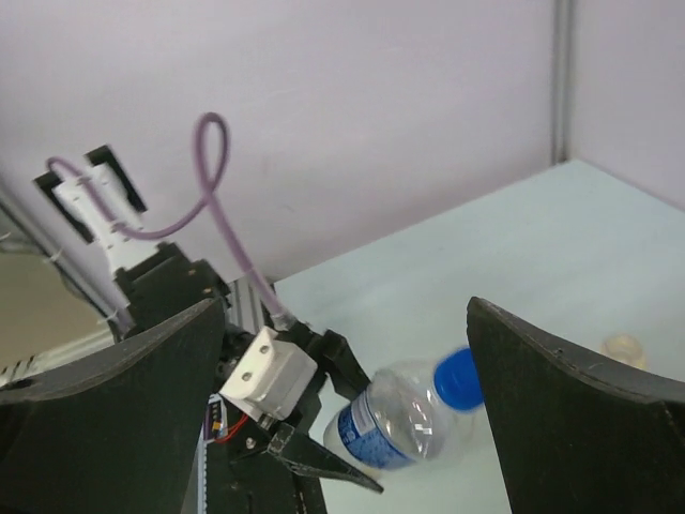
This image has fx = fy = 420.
<question>If you had to point to where the small pale cap at column 623, row 348 is, would you point right or left of centre?
A) left
B) right</question>
<answer>B</answer>
<question>Shifting the gripper to the camera's left: is that moving closer to the small pale cap at column 623, row 348?
A) no
B) yes</question>
<answer>A</answer>
<question>If the two were slid sideways, each keeping its distance from the camera, until they overlapped in the picture, which of the small pale cap at column 623, row 348 or the blue cap at column 458, row 379 would be partly hidden?
A) the blue cap
B) the small pale cap</question>
<answer>B</answer>
